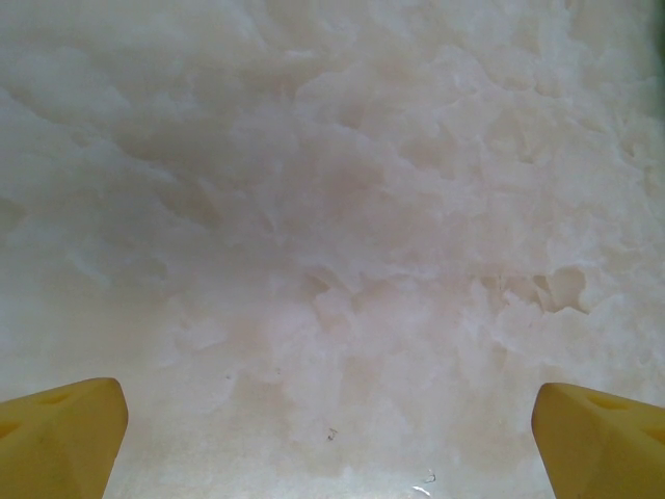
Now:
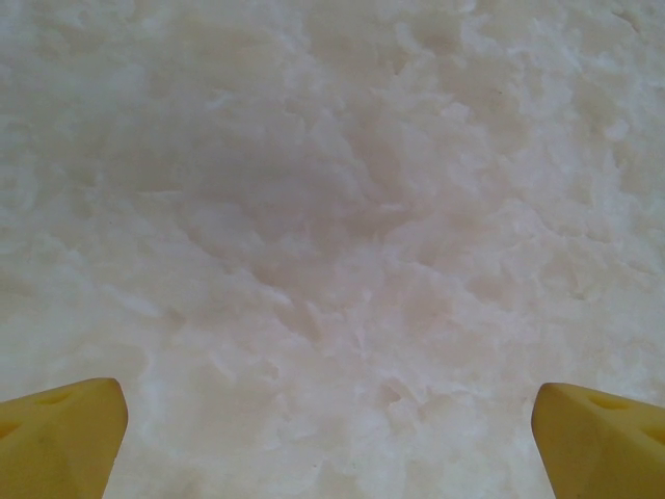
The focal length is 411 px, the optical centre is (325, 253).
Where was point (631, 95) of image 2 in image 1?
out of view
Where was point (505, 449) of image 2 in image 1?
[452, 334]
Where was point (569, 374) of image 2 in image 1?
[519, 247]
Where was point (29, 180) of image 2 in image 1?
out of view
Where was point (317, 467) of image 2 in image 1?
[231, 378]
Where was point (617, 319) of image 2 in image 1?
[567, 184]
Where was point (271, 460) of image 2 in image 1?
[171, 377]
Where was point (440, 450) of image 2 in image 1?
[379, 343]
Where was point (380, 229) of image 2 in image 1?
[288, 82]
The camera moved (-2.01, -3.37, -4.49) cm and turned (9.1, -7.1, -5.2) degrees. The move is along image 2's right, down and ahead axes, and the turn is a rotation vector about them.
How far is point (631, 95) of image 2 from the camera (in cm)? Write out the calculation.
In image 1: out of view, so can't triangulate
Depth ≈ 31.3 cm
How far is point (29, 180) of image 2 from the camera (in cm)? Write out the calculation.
In image 1: out of view, so can't triangulate
Depth ≈ 20.4 cm
